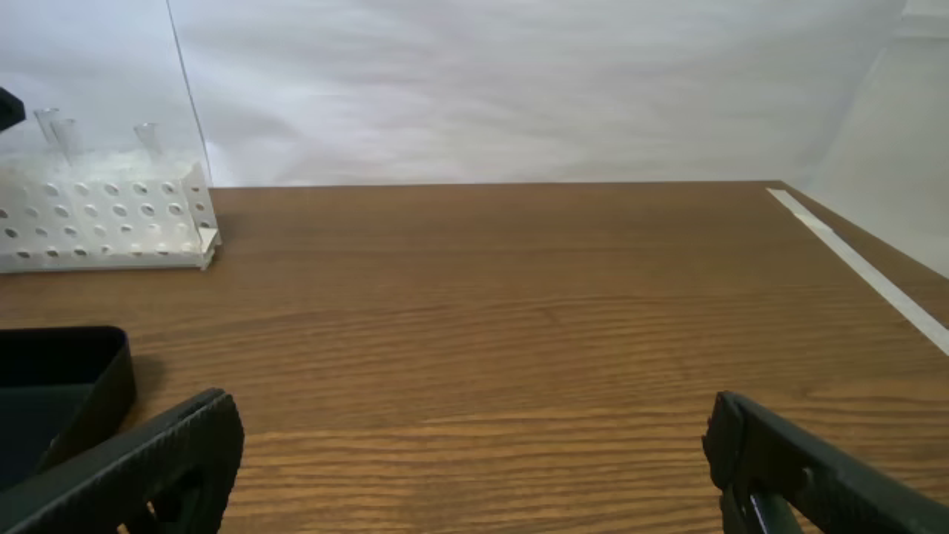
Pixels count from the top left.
(1) fingertips to the black tray seen at <67, 383>, forward component along the gripper's pointing direction only?
(A) 749 millimetres
(B) 353 millimetres
(C) 1591 millimetres
(D) 166 millimetres
Solution: D
(2) Lateral shift needed to align the end effector with the black tray seen at <67, 383>?
(A) 270 millimetres right
(B) 270 millimetres left
Solution: B
